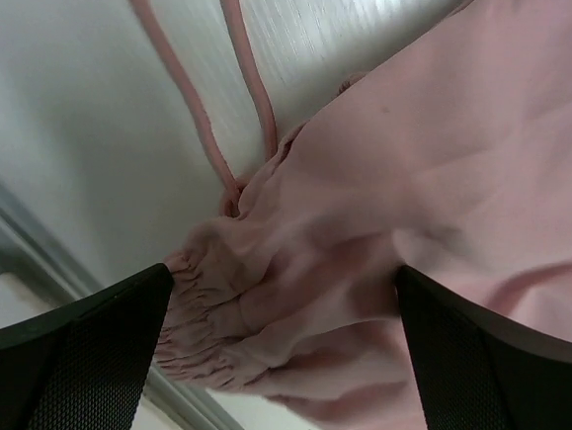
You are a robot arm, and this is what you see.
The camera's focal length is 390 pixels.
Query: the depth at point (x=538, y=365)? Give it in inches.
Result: 2.4
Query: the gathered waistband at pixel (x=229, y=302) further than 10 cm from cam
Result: Yep
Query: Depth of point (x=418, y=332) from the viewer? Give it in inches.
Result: 4.8
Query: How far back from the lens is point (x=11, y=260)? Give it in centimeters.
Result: 17.3
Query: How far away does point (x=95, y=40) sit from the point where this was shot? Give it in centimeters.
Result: 13.2
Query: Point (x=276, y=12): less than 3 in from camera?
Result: Nope
